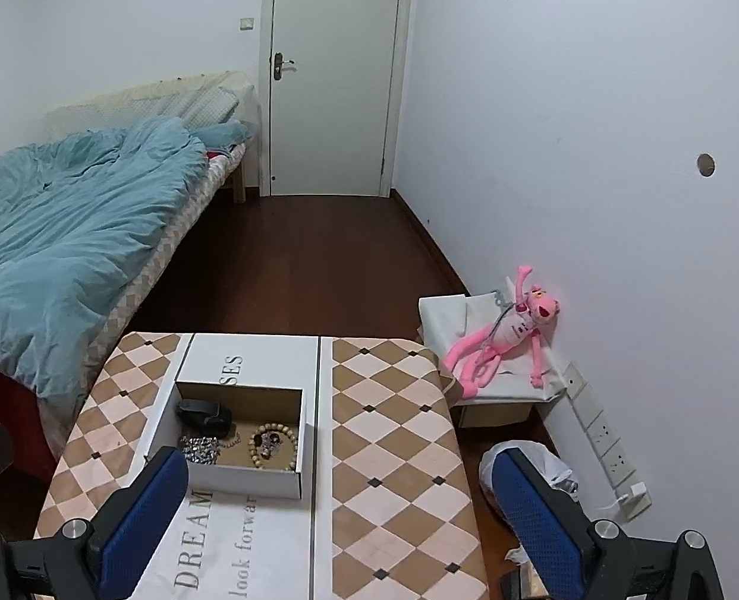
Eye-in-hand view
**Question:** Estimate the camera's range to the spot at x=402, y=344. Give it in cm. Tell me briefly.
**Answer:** The spot at x=402, y=344 appears at a camera distance of 64.1 centimetres.

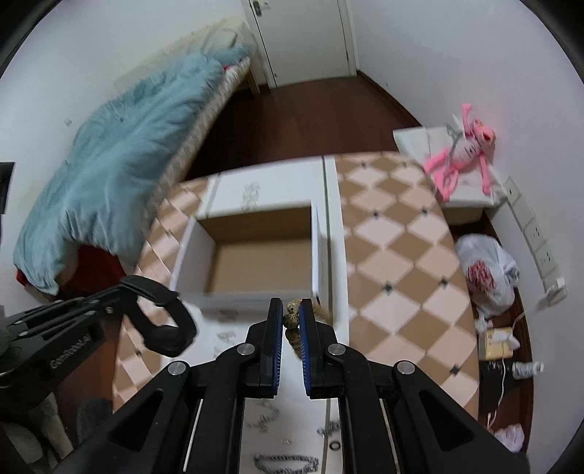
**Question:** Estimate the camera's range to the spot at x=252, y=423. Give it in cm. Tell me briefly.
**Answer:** The spot at x=252, y=423 appears at a camera distance of 21.4 centimetres.

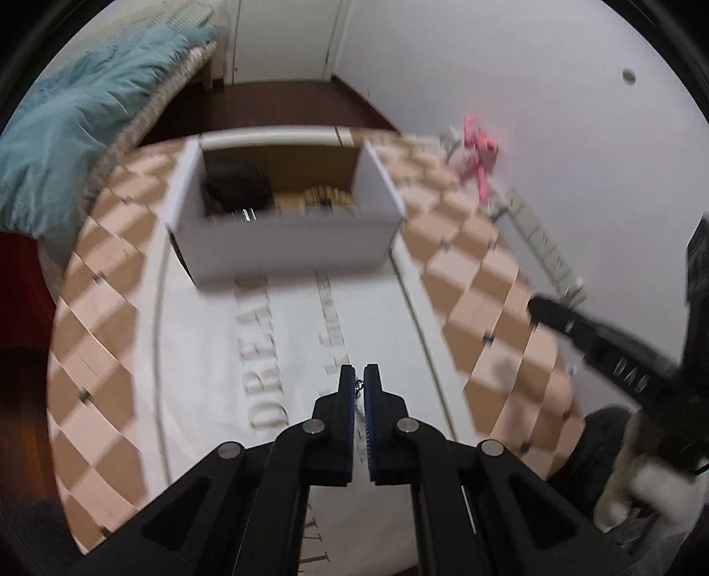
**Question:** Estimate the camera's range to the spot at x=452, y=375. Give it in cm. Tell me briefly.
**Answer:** The spot at x=452, y=375 appears at a camera distance of 22.6 centimetres.

